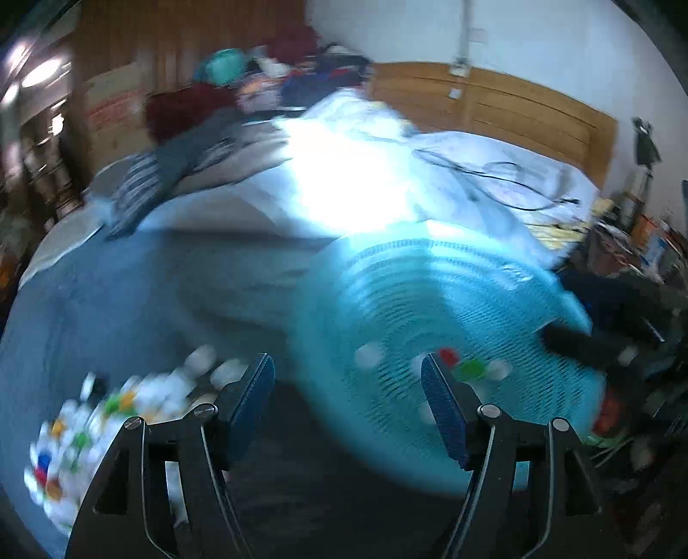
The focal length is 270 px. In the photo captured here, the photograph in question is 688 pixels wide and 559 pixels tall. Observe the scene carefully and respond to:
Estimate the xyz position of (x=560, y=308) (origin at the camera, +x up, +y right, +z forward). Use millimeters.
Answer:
(-26, 296, 270)

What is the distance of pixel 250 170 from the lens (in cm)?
67.0

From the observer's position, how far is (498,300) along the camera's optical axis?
1.193 ft

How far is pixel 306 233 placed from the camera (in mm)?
549

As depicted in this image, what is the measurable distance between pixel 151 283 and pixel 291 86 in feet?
4.629

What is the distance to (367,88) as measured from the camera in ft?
4.218

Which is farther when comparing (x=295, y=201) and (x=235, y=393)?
(x=295, y=201)

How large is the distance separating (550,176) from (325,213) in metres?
0.741

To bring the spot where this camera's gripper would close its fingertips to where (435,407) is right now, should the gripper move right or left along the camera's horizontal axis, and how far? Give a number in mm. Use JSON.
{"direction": "right", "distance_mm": 35}

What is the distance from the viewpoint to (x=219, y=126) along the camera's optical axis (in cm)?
78.3

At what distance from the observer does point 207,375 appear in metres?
0.278

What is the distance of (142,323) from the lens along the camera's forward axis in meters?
0.331

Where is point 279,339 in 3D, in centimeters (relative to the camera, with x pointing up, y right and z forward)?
(-6.5, -8.5, 33.8)

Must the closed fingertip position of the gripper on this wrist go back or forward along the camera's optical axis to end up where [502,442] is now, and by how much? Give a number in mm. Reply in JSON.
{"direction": "back", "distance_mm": 75}

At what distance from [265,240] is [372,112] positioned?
92.8 cm

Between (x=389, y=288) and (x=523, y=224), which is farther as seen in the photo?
(x=523, y=224)

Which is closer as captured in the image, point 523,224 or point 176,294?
point 176,294

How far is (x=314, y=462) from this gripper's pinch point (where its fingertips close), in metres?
0.161

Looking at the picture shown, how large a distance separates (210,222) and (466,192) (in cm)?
60.2

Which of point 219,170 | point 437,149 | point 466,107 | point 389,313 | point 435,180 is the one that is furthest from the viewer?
point 466,107

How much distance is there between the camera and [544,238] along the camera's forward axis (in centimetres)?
50.1

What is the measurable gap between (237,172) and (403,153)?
469mm

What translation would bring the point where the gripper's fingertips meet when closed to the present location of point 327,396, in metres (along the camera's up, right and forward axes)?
(-0.040, -0.011, 0.045)

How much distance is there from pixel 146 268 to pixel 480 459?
60.4 centimetres

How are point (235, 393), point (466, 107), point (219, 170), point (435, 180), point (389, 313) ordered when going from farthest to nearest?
point (466, 107)
point (219, 170)
point (435, 180)
point (389, 313)
point (235, 393)

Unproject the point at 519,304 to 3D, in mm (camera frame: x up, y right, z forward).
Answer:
(-21, 266, 335)

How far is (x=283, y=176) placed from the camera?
65.0cm
